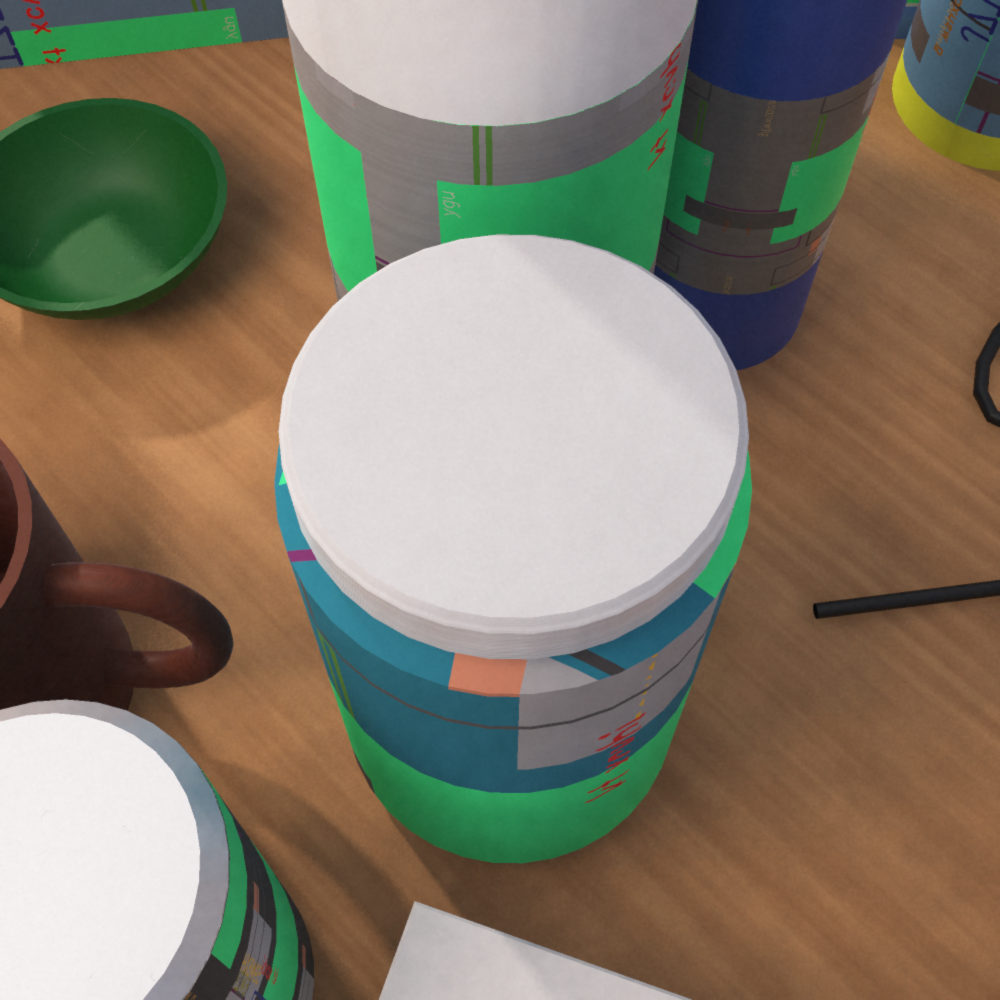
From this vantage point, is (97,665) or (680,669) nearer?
(680,669)

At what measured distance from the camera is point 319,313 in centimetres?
42.2

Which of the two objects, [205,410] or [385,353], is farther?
[205,410]

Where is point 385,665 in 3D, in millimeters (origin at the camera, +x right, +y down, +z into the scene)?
(-20, 29, 226)

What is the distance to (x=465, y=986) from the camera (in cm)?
27.2

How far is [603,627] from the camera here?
211 millimetres

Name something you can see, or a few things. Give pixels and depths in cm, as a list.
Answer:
- jar (512, 531): 21.3 cm
- mug (87, 638): 32.1 cm

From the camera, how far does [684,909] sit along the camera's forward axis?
1.087 ft

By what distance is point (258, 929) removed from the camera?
24.7 cm

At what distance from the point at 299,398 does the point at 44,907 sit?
0.095m

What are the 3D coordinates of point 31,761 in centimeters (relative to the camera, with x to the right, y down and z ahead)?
(-8.2, 4.6, 22.5)

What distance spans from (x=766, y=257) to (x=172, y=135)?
203mm

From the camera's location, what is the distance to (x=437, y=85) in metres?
0.244

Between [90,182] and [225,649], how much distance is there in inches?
8.03

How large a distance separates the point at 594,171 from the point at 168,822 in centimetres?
15.4

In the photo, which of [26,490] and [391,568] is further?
[26,490]

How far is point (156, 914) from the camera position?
21.3cm

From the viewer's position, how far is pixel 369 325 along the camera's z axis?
0.233 m
